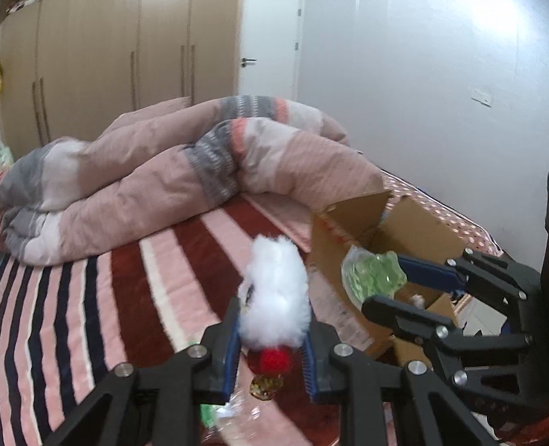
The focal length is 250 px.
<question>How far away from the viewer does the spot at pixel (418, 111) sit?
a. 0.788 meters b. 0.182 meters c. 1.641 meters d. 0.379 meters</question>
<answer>c.</answer>
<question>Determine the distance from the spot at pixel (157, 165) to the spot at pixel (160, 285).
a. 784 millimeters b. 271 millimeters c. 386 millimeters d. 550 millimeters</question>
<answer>b.</answer>
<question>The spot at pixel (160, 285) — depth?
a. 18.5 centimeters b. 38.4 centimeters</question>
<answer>b.</answer>
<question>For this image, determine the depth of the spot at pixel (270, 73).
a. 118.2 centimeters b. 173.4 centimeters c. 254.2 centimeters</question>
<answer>c.</answer>
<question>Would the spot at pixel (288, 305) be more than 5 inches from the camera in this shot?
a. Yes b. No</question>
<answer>b.</answer>
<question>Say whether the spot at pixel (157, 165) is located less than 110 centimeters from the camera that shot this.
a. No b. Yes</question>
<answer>b.</answer>
